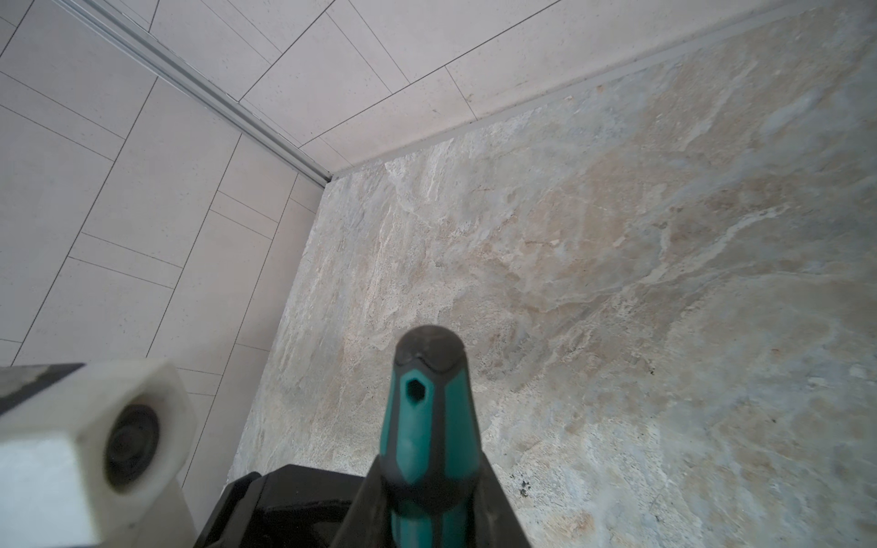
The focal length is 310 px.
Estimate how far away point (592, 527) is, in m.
0.219
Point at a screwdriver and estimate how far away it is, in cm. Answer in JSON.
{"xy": [430, 438], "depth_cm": 6.8}
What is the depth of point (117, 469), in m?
0.079
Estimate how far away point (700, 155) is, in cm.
25.0
